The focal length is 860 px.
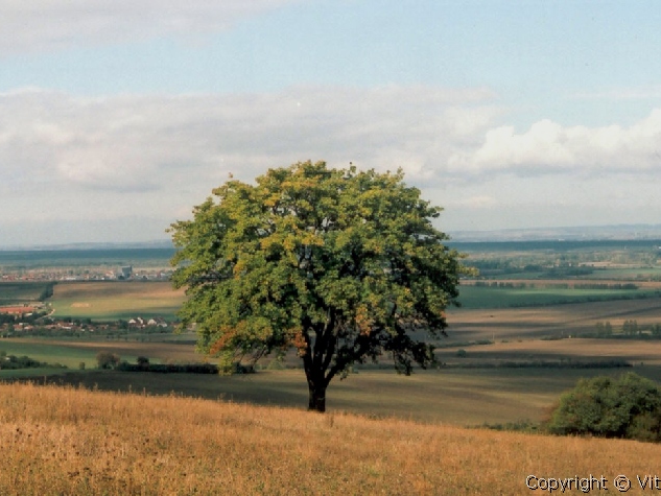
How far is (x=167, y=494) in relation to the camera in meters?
14.2

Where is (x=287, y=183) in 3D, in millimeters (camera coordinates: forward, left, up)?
(41100, 2035, 3076)

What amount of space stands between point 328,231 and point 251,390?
1349 inches

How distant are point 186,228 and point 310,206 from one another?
6.40 metres

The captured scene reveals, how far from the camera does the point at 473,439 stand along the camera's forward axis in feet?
103

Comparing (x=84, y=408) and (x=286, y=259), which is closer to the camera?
(x=84, y=408)

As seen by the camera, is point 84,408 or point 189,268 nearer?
point 84,408

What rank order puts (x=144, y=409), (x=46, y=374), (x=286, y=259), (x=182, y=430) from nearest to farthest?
(x=182, y=430), (x=144, y=409), (x=286, y=259), (x=46, y=374)

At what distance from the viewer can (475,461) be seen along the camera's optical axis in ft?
78.9

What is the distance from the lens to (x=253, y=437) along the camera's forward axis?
23678 mm

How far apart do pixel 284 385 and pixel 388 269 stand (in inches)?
1470

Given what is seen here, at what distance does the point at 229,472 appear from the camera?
16.9 m

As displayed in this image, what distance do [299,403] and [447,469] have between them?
4552 centimetres

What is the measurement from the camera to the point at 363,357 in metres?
45.5

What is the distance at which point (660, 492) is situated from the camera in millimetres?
21413

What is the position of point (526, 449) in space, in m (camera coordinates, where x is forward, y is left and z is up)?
(29.25, -6.64, -6.82)

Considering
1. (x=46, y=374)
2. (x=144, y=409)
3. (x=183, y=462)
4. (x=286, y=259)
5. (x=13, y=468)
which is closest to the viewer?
(x=13, y=468)

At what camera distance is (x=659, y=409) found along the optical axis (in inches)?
1896

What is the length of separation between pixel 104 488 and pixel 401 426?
67.8ft

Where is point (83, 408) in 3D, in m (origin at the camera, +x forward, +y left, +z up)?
(25.37, 7.25, -4.71)

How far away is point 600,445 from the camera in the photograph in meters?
36.6

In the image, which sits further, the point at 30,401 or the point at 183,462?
the point at 30,401

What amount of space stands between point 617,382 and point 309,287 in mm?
20610
